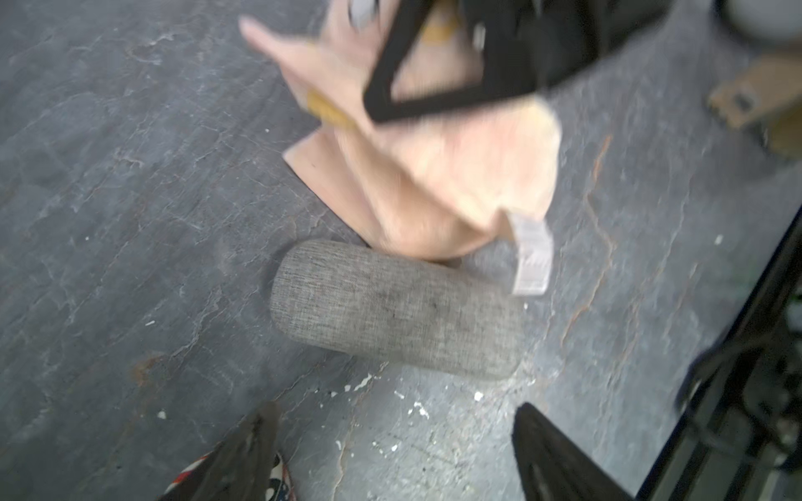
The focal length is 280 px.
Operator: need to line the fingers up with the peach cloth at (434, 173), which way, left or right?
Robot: Right.
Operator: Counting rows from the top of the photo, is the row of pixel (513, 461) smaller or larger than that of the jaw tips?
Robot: Larger.
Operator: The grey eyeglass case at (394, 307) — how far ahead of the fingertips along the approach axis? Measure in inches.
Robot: Approx. 2.9 inches.
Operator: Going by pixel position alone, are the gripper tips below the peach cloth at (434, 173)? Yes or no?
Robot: Yes.
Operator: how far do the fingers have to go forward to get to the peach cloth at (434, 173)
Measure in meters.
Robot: Approx. 0.074 meters.
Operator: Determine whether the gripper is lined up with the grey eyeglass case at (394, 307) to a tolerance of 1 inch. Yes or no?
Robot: Yes.
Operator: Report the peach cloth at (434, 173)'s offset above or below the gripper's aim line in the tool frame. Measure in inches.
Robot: Up by 2.3 inches.
